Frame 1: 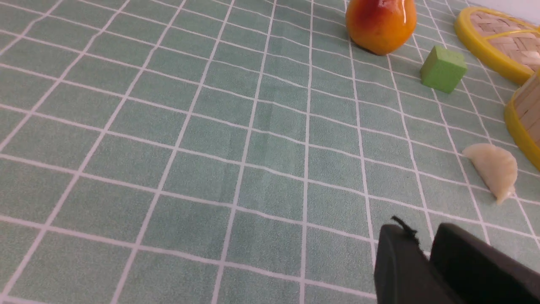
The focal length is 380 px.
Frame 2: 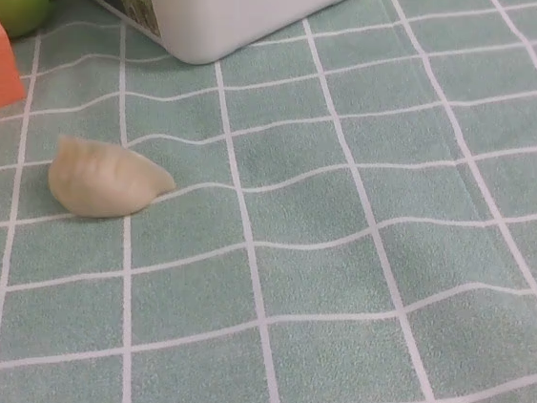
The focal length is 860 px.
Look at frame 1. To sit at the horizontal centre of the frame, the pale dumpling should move left.
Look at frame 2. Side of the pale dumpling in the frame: left.
